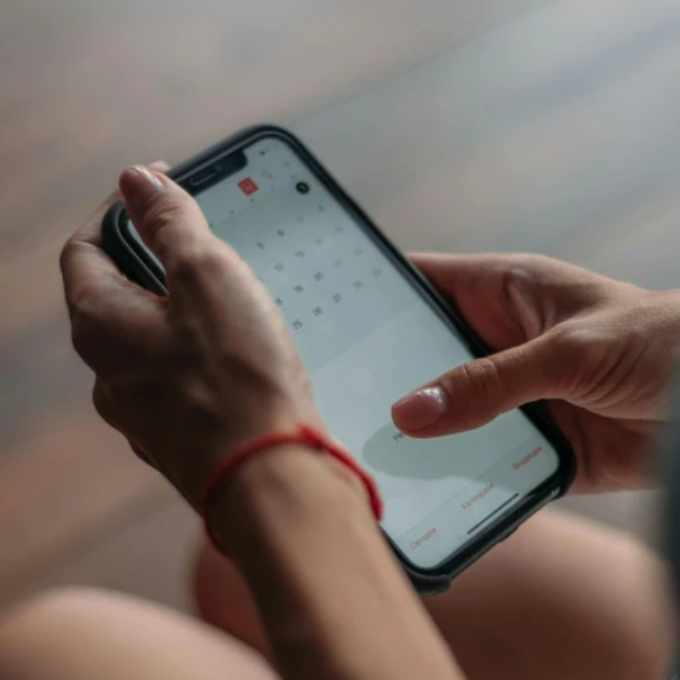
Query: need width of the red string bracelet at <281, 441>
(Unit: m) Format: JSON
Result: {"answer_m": 0.050}
